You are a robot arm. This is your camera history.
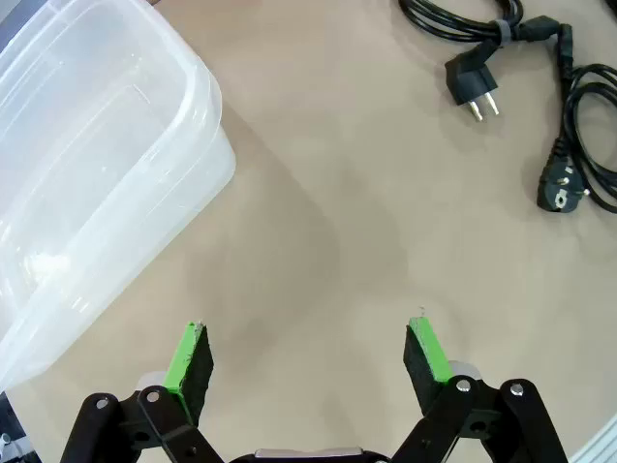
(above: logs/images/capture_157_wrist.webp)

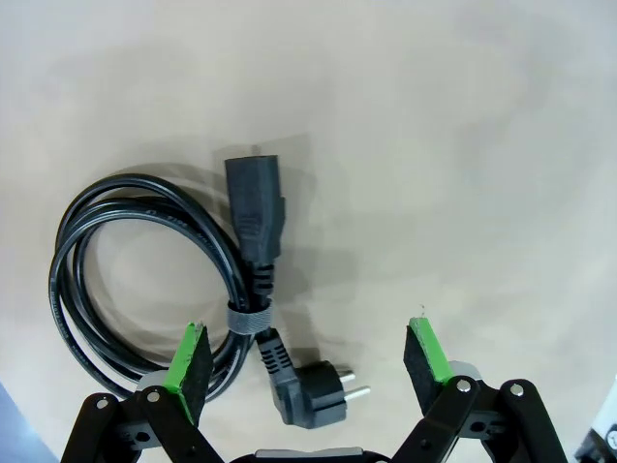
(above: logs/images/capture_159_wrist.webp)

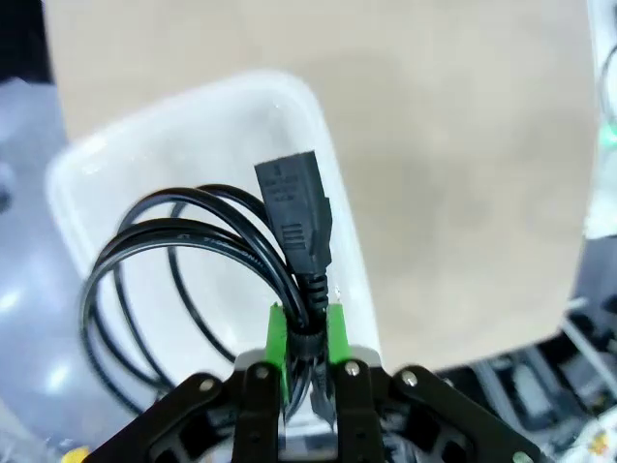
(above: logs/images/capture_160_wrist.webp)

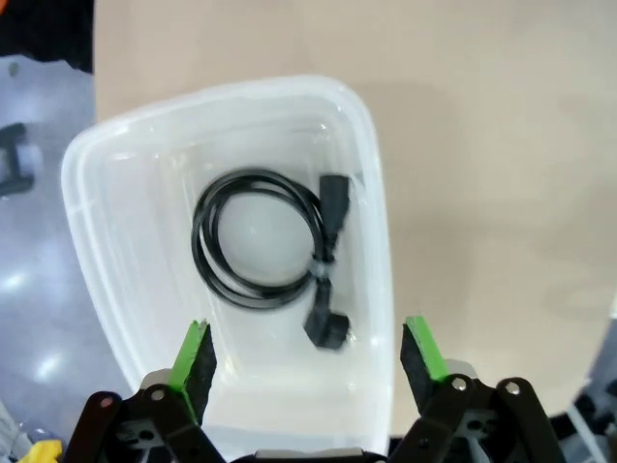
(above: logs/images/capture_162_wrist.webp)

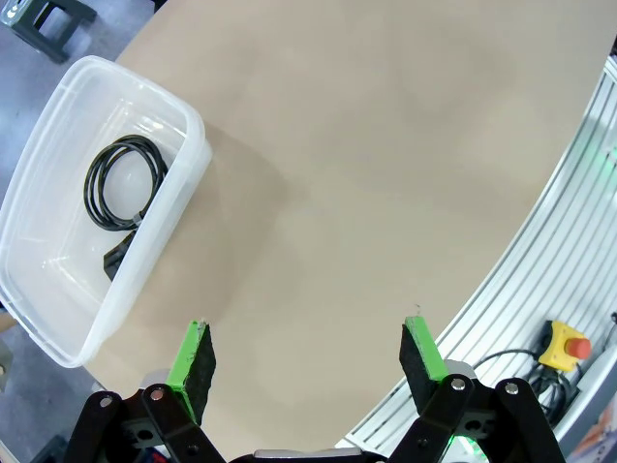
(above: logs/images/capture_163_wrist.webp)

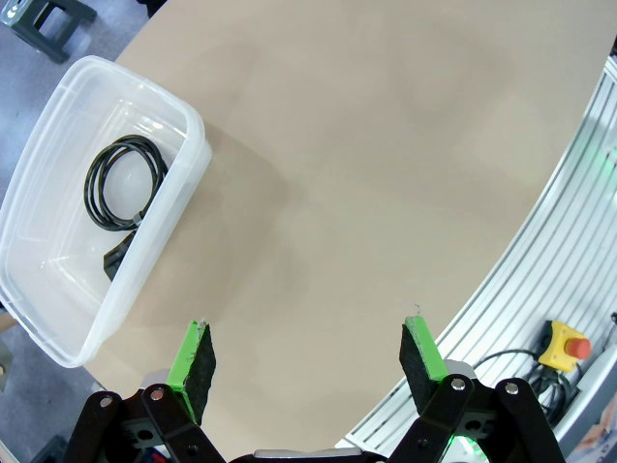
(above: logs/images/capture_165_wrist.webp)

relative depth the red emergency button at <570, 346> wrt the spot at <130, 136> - 7.7 centimetres
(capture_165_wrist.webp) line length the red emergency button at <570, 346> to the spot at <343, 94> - 56.1 centimetres
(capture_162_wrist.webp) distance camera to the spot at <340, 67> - 26.8 centimetres
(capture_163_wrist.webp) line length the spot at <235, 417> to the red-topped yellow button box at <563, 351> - 55.9 centimetres
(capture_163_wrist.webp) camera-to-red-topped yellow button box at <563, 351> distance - 48.2 centimetres
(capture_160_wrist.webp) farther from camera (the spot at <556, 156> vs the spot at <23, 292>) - the spot at <23, 292>
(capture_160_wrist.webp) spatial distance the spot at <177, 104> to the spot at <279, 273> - 24.5 centimetres
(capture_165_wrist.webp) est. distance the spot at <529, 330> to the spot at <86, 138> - 79.6 centimetres
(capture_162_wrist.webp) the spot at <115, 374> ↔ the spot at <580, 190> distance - 206.2 centimetres
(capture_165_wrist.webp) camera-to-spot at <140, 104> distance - 39.5 centimetres
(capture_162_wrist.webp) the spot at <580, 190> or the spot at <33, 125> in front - the spot at <580, 190>
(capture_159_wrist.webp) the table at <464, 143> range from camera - 16.1 centimetres
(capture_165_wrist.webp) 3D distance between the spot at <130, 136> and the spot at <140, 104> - 4.4 centimetres
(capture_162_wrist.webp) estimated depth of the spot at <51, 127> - 120.0 centimetres
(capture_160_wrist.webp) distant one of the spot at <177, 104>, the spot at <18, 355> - the spot at <18, 355>
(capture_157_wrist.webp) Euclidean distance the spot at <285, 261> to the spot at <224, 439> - 15.0 centimetres
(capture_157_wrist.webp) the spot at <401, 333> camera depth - 23.2 centimetres
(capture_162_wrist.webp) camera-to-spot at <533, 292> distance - 32.0 centimetres
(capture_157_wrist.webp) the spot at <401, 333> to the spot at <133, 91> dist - 30.0 centimetres
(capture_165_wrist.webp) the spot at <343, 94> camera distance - 41.4 centimetres
